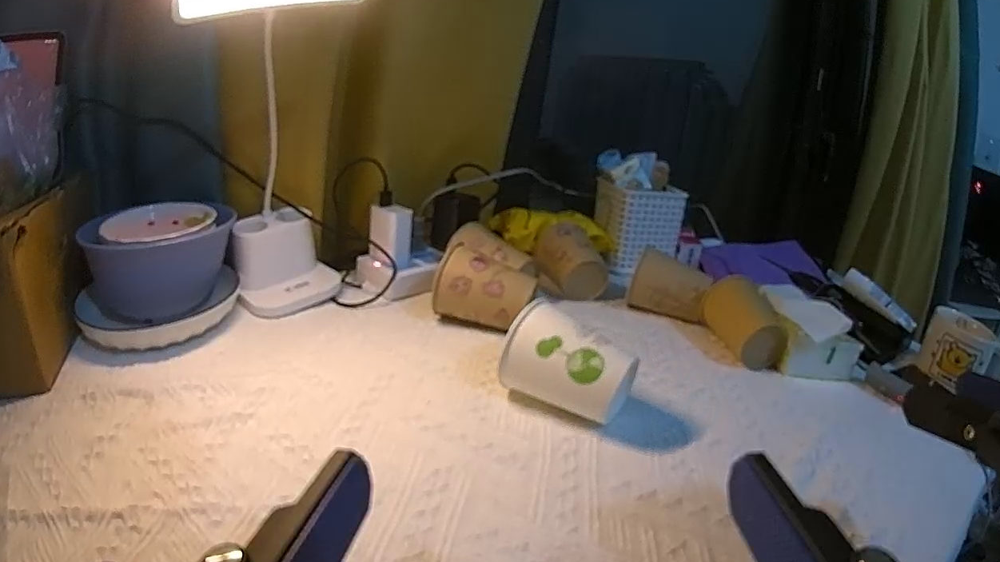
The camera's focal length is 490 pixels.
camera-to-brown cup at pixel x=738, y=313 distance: 44.4 centimetres
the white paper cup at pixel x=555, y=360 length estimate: 8.8 centimetres
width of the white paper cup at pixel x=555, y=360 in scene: 5.5 centimetres
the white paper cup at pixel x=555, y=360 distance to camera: 31.7 centimetres
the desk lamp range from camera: 44.4 centimetres
